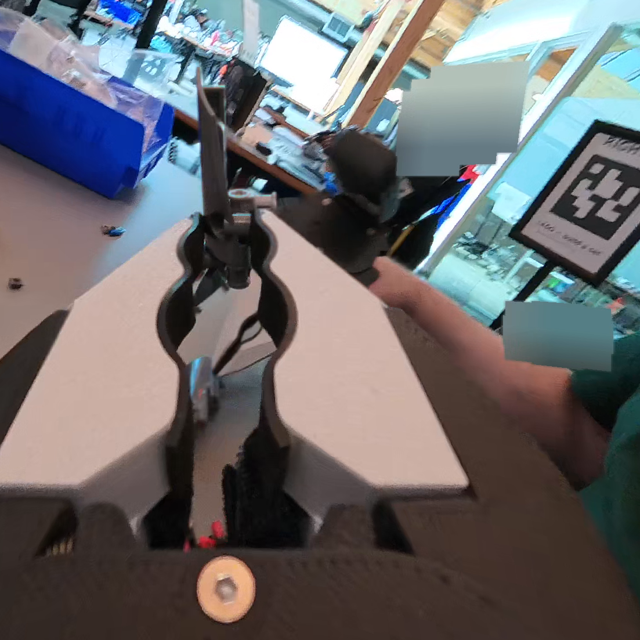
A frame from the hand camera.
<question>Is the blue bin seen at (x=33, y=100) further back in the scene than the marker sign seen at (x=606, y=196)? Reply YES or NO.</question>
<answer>NO.</answer>
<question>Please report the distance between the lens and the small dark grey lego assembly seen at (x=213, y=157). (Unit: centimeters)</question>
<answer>12 centimeters.</answer>
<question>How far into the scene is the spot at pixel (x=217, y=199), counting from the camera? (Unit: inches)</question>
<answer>5 inches.</answer>
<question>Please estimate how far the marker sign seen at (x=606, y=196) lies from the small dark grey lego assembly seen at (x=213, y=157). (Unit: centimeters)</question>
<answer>119 centimeters.</answer>
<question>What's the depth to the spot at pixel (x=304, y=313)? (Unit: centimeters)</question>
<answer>9 centimeters.</answer>
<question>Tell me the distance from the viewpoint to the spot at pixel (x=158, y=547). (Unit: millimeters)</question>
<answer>228 millimeters.</answer>
